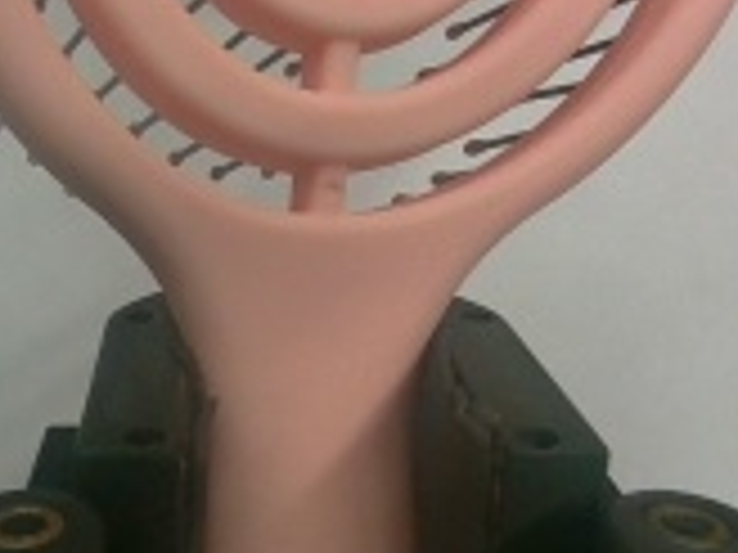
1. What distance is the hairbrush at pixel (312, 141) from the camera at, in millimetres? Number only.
70
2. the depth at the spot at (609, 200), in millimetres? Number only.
230
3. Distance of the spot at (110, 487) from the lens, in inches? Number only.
2.8
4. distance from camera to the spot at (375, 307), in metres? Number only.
0.075
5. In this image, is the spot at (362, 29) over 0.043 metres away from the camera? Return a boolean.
true
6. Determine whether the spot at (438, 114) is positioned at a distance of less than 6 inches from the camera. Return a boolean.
true
